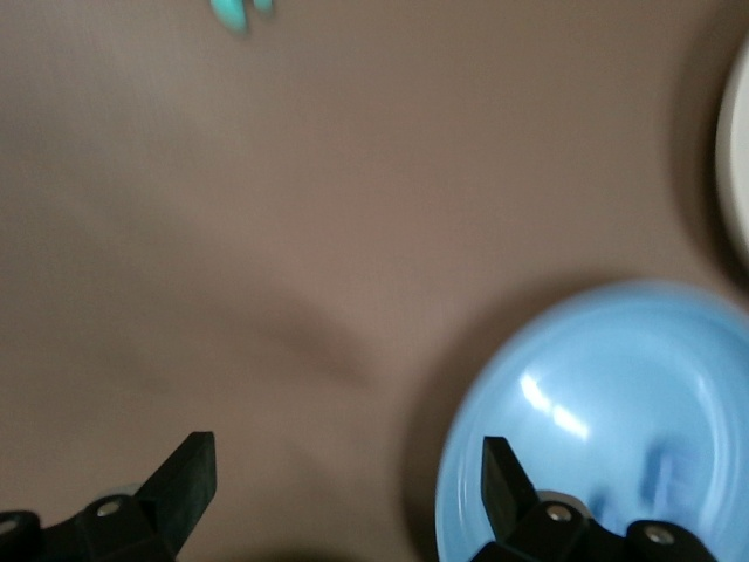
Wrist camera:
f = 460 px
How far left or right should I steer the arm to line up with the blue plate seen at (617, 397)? Right 0.134 m
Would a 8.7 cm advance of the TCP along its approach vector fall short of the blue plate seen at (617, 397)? No
